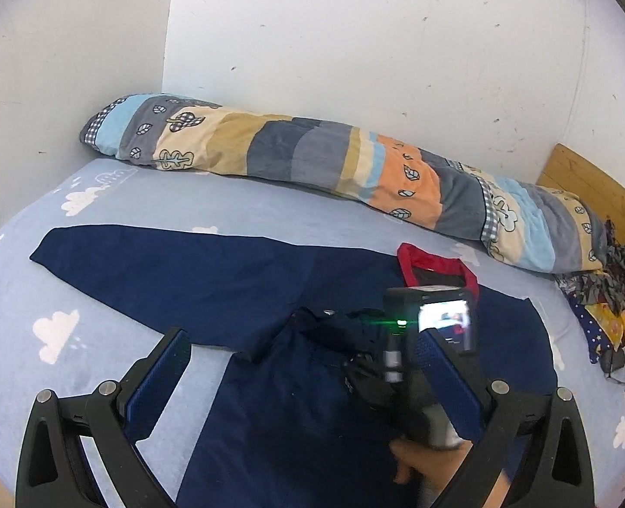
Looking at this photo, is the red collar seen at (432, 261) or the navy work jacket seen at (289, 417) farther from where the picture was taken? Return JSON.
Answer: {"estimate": "red collar"}
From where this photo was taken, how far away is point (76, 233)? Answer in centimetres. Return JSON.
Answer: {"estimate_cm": 37.1}
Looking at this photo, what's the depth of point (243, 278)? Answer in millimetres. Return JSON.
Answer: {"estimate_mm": 387}
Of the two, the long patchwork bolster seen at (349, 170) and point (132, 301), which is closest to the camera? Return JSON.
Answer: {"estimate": "point (132, 301)"}
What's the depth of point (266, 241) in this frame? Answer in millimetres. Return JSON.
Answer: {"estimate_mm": 463}
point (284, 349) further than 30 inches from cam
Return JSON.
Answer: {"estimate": false}
